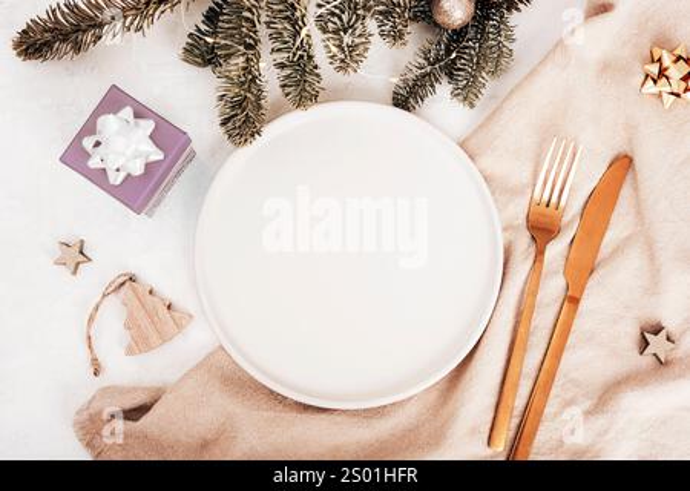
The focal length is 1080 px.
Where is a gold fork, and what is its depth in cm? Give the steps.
Pixel: (542, 237)
Edges: (496, 448), (563, 141)
Apparent span = √((563 - 496)² + (448 - 141)²) = 314 px
Actual span ≈ 21.3 cm
Distance from the camera = focal length × actual span / apparent span = 1080 × 21.3 / 314 = 73.3 cm
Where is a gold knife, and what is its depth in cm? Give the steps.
Pixel: (574, 293)
Edges: (519, 459), (617, 158)
Apparent span = √((617 - 519)² + (459 - 158)²) = 317 px
Actual span ≈ 21.4 cm
Distance from the camera = focal length × actual span / apparent span = 1080 × 21.4 / 317 = 72.9 cm
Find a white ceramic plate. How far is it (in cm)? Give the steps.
Pixel: (350, 257)
Edges: (221, 336), (479, 174)
Apparent span = √((479 - 221)² + (336 - 174)²) = 305 px
Actual span ≈ 20.4 cm
Distance from the camera = focal length × actual span / apparent span = 1080 × 20.4 / 305 = 72.2 cm
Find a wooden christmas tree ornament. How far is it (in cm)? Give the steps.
Pixel: (138, 318)
Edges: (86, 326), (187, 313)
Apparent span = √((187 - 86)² + (326 - 313)²) = 102 px
Actual span ≈ 6.9 cm
Distance from the camera = focal length × actual span / apparent span = 1080 × 6.9 / 102 = 73.1 cm
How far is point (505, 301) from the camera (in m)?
0.736
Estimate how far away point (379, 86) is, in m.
0.747
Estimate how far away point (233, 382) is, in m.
0.743
